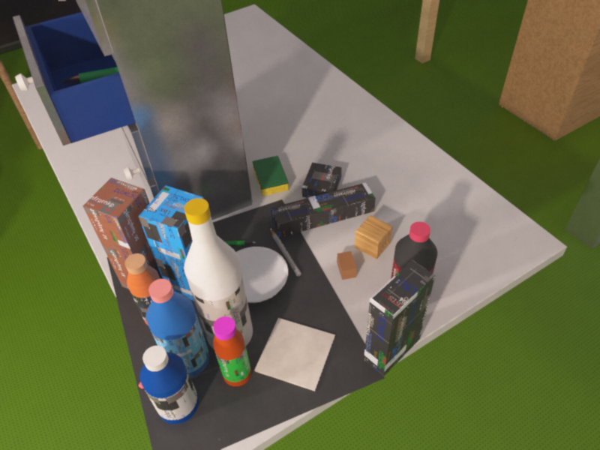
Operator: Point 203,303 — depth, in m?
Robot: 0.766 m
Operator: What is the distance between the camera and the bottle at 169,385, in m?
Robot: 0.717 m
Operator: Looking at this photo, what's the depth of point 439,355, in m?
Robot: 1.558 m
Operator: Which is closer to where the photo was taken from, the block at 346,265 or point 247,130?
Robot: the block at 346,265
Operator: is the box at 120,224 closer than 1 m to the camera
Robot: yes
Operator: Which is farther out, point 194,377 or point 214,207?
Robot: point 214,207
